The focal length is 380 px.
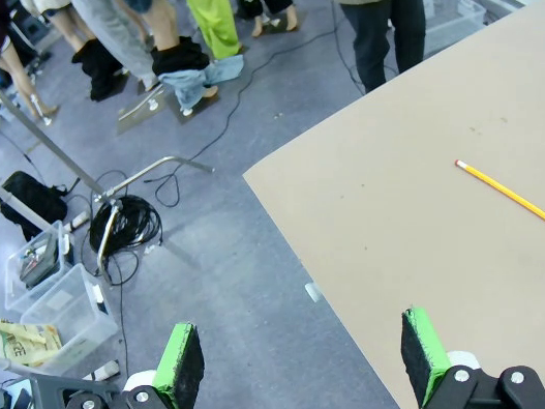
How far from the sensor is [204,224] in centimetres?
174.8

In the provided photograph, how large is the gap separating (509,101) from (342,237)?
0.353m

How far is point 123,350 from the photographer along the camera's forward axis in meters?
1.528

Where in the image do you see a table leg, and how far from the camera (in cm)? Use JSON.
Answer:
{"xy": [107, 235], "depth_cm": 174.9}

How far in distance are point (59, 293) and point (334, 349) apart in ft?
4.595

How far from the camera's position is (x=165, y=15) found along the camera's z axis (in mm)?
1773

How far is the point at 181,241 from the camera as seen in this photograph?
173.5 cm

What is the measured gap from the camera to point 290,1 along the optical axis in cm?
227.7

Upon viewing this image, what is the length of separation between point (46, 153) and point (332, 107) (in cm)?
233.6

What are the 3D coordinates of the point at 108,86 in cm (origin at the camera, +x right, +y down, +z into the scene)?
(-132.1, -95.6, 272.7)

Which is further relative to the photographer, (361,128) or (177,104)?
(177,104)

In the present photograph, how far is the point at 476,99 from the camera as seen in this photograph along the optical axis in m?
0.520

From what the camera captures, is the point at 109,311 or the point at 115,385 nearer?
the point at 115,385

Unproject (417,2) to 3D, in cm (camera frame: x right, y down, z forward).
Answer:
(54.7, -78.3, 122.7)

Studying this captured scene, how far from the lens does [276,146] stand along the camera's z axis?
1857 mm

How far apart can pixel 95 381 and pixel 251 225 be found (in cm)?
97.8

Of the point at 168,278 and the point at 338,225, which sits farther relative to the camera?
the point at 168,278

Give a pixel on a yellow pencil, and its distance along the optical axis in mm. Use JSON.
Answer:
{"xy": [511, 193], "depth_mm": 422}

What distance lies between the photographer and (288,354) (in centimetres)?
129.7
